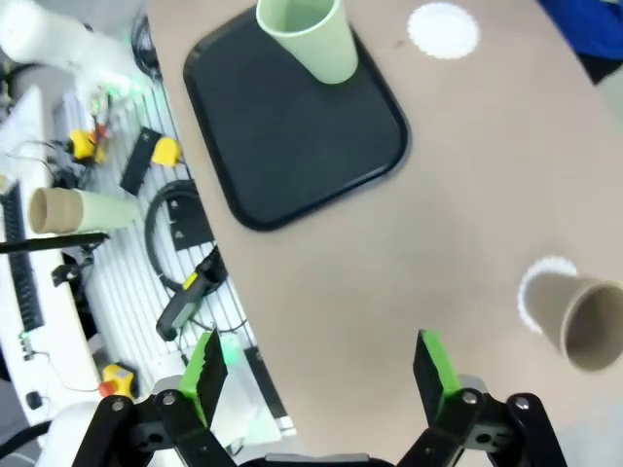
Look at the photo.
**Between the point at [475, 408] and the point at [583, 35], which is further from where the shot was taken? Answer in a sentence.**
Between the point at [583, 35] and the point at [475, 408], the one lying at greater depth is the point at [583, 35].

**Between the point at [421, 64] and the point at [117, 332], which is further from where the shot was taken? Answer in a sentence.**
Between the point at [117, 332] and the point at [421, 64], the one lying at greater depth is the point at [117, 332].

**Need depth of the point at [347, 96] from the camera. In inches, please. Answer in a sentence.**
Relative to the camera, the point at [347, 96] sits at a depth of 17.3 inches.

**What distance separates the point at [446, 80] from the camera, in inches? Answer in a sentence.**
The range from the camera to the point at [446, 80] is 15.9 inches.

**What's the depth to the point at [290, 310], in inches? Answer in a sentence.**
The z-distance from the camera to the point at [290, 310] is 18.8 inches.

